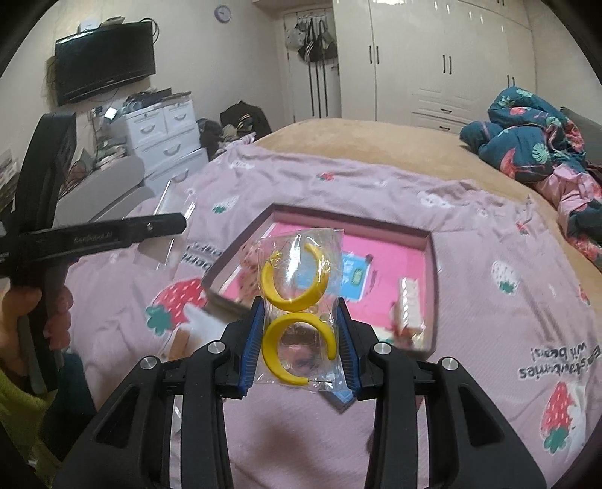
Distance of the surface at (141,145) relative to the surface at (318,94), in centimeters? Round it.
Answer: Approximately 259 cm.
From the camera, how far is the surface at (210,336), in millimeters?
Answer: Approximately 266 mm.
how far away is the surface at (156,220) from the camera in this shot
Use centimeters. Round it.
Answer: Approximately 16 cm.
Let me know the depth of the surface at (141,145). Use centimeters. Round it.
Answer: Approximately 102 cm.
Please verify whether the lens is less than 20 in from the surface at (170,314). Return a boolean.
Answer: True
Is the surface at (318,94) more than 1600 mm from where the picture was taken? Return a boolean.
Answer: True
